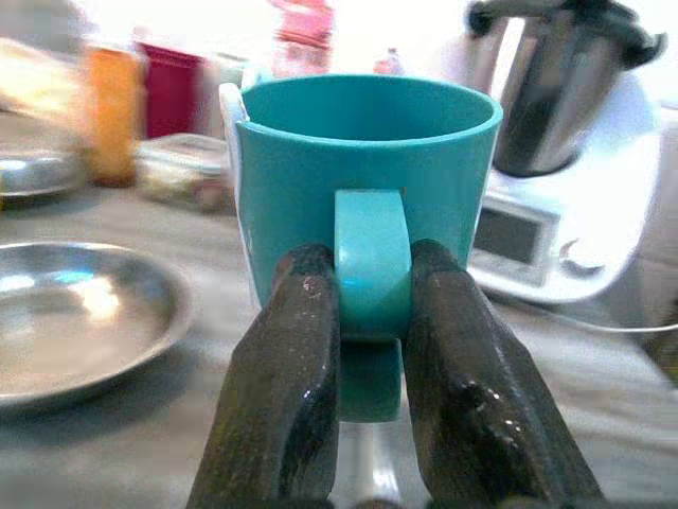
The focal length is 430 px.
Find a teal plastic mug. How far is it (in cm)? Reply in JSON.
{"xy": [363, 167], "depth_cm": 9.2}
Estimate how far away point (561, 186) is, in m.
0.500
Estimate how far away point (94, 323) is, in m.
0.283
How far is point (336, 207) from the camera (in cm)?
9.0
